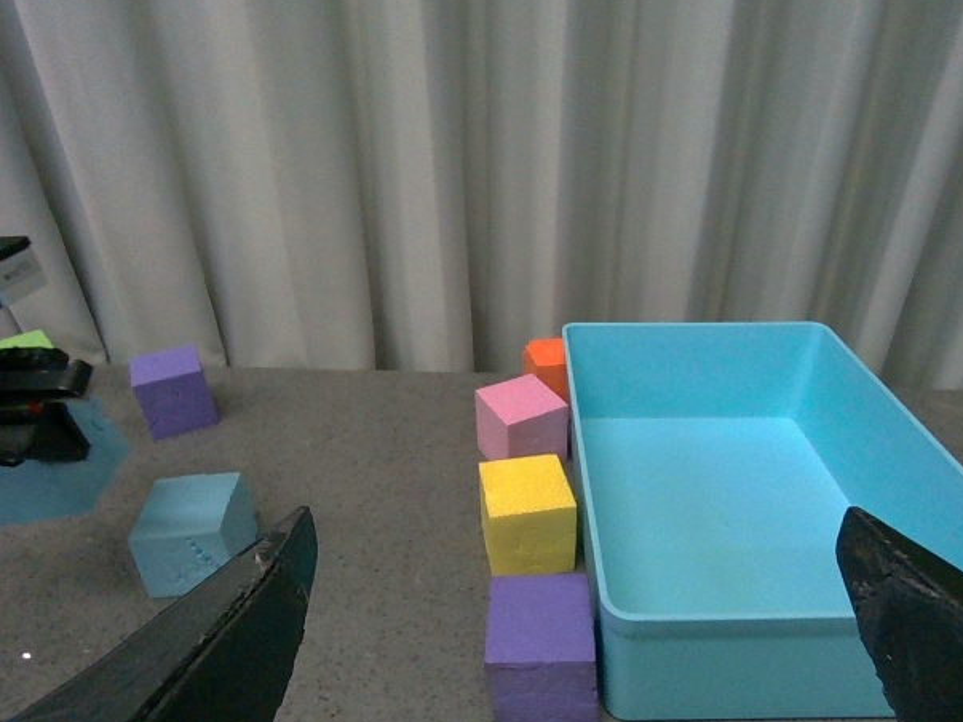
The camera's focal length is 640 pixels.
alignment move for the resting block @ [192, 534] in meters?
0.215 metres left, 0.220 metres down
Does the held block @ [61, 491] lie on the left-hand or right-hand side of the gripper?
left
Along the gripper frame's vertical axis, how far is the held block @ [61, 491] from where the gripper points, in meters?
0.166 metres down
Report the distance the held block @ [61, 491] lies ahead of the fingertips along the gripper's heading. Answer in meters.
0.205 metres
